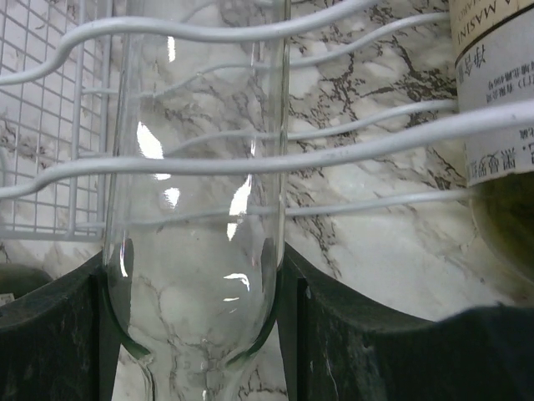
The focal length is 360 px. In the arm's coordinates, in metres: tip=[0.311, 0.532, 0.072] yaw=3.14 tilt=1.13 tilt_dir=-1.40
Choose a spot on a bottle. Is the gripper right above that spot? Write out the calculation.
Bottle: pixel (509, 32)
Going straight down, the gripper lands at: (202, 248)
Gap right in the picture ≈ 0.107 m
Gap up in the picture ≈ 0.055 m
Picture right, in the arm's axes = (cos(yaw), sin(yaw)) = (cos(3.14), sin(3.14)) = (-1.000, 0.002)
Picture up, in the arm's axes = (-sin(yaw), cos(yaw)) = (-0.002, -1.000)
Move = gap right * picture right + gap up * picture up = 0.107 * (-1.000, 0.002) + 0.055 * (-0.002, -1.000) = (-0.107, -0.055) m
New position = tip + move = (0.311, 0.532) + (-0.107, -0.055) = (0.204, 0.477) m
Distance to move = sqrt((-0.107)^2 + (-0.055)^2) = 0.120 m
Lined up (within 0.02 m)? 0.120 >= 0.02, so no
